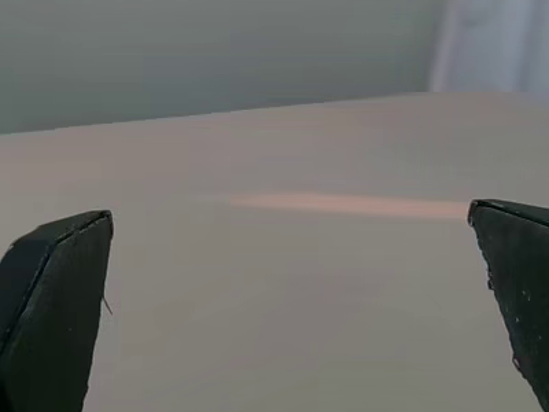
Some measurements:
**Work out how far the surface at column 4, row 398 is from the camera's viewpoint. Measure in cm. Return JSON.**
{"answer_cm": 6.0}

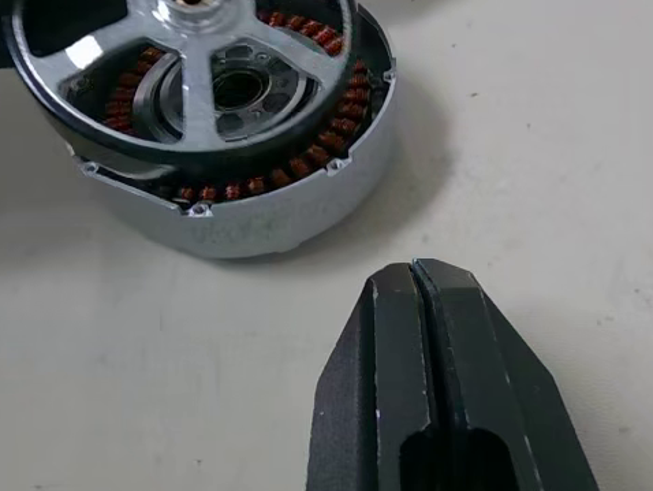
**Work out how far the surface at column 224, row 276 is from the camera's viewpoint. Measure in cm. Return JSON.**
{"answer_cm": 15.4}

